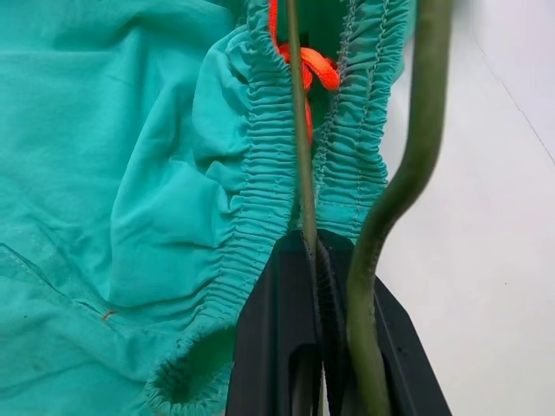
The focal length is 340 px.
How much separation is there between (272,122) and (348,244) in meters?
0.048

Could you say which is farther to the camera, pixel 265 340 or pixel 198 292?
pixel 198 292

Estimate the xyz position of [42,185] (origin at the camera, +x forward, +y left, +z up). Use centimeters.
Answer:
(10.9, 7.5, 0.7)

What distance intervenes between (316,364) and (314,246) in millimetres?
30

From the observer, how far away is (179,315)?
10.5cm

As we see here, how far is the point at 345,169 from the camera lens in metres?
0.103

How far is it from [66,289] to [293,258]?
0.249 feet

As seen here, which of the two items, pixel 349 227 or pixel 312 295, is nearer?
pixel 312 295

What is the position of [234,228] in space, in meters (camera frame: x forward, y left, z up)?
(0.105, 0.012, -0.006)

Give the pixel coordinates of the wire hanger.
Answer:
(299, 130)

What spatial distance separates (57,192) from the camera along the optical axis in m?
0.110

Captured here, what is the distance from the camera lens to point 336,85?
0.099 metres

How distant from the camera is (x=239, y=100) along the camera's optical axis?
109 millimetres

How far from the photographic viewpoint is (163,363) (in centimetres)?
8.3

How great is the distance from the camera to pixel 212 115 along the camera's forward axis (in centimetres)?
11.2

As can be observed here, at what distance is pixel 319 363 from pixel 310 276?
1.7cm

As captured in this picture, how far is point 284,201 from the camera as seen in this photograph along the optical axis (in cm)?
10.5
